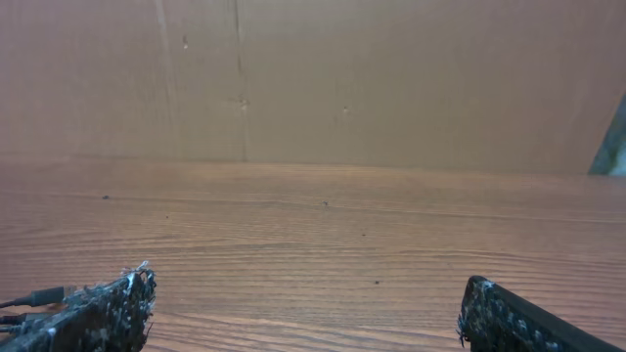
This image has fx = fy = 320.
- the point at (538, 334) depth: 0.065 metres
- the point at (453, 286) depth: 0.338 metres
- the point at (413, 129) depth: 0.601 metres
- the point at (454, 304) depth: 0.317 metres
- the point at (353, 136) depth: 0.614 metres
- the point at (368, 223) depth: 0.445 metres
